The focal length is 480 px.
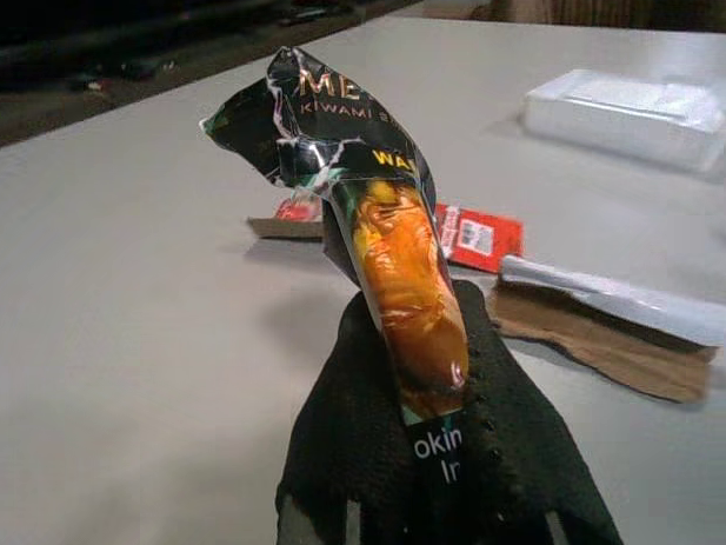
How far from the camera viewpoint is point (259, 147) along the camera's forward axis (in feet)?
0.257

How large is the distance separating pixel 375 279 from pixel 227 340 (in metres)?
0.168

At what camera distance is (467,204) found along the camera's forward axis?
306 mm

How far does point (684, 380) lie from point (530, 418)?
0.538 feet

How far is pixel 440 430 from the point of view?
0.060 m

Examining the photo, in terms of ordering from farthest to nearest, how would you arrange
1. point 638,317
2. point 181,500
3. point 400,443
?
1. point 638,317
2. point 181,500
3. point 400,443

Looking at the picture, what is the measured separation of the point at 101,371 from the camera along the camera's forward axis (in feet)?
0.685

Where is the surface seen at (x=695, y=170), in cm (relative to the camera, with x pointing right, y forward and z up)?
(22.8, 32.0, 7.0)

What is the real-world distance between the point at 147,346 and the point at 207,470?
77 mm

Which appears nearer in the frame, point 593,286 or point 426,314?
point 426,314

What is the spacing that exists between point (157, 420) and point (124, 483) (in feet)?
0.083

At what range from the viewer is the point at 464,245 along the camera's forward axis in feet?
0.838

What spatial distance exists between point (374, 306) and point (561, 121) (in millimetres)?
360

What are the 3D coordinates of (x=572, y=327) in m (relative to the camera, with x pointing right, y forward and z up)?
(0.092, 0.207, -0.025)

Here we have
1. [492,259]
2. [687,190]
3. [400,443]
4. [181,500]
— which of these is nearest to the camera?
[400,443]

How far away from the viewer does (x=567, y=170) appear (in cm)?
33.6

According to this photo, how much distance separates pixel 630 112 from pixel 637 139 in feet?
0.066

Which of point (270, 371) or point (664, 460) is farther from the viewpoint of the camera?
point (270, 371)

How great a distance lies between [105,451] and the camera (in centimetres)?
17.6

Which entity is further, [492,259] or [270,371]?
[492,259]

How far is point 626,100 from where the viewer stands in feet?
1.150

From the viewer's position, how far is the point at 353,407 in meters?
0.062

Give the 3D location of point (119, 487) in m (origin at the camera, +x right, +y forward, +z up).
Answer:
(-0.084, 0.164, -0.075)
